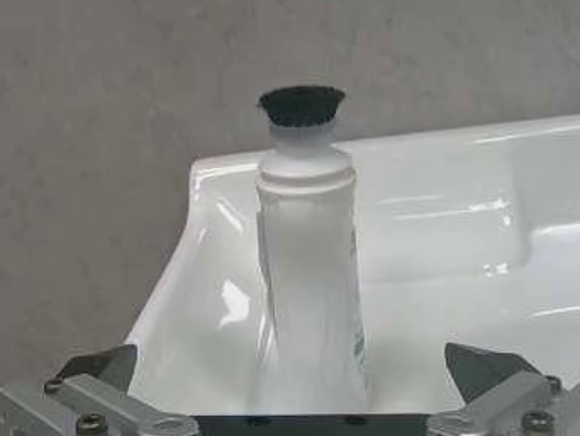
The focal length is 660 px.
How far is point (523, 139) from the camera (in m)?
0.41
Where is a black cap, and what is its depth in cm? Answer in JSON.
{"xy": [306, 106], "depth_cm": 24.1}
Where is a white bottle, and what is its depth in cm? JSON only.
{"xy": [312, 352], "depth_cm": 26.9}
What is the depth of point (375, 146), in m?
0.43
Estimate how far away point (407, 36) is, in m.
0.42
